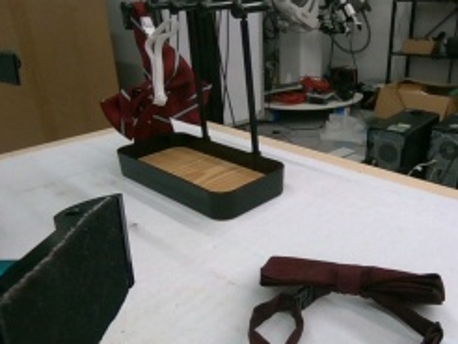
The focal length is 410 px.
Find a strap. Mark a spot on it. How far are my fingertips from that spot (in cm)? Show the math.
Where the fingertips would meet: pixel (310, 216), depth ~ 11.2 cm
Strap: pixel (397, 289), depth ~ 24.9 cm
Forward = object depth - fingertip depth = 24.9 - 11.2 = 13.7 cm
Right of the fingertips ~ 6.5 cm
Down from the fingertips ~ 5.3 cm
Total distance = sqrt(forward**2 + right**2 + down**2) = sqrt(13.7**2 + 6.5**2 + 5.3**2) = 16.1 cm
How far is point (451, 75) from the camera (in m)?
2.95
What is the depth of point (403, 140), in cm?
156.0
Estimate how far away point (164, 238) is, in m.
0.36
